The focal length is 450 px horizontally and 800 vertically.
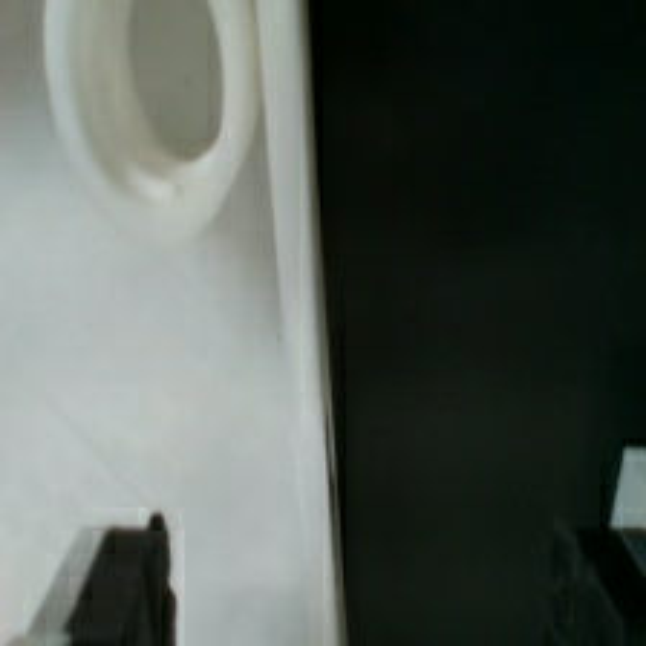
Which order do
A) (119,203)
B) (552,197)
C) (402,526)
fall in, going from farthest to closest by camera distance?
1. (402,526)
2. (552,197)
3. (119,203)

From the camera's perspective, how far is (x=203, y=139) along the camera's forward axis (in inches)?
4.13

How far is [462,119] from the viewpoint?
0.11m

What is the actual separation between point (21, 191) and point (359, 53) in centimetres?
8.3

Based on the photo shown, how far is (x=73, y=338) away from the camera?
0.392 ft

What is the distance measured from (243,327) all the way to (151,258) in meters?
0.03

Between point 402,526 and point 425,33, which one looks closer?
point 425,33

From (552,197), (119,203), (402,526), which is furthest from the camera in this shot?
(402,526)

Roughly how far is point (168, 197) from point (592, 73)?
3.73 inches

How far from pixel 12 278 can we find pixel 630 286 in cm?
15.6

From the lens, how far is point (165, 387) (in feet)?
0.40

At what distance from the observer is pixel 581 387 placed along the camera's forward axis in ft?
0.40

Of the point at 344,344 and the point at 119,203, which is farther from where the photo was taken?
the point at 344,344

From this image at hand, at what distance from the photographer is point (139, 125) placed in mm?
101

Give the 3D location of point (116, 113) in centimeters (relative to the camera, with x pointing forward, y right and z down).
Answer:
(9.5, -4.4, -2.4)

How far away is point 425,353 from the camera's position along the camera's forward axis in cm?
12.0

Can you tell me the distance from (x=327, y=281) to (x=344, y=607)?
0.193 feet

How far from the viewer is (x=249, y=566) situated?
0.14m

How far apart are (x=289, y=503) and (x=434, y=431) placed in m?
0.04

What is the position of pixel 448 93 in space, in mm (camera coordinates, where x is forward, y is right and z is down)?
(106, 28, -29)

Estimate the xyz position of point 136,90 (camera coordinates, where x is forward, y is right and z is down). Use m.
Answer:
(0.102, -0.042, -0.028)

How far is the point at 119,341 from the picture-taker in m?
0.12
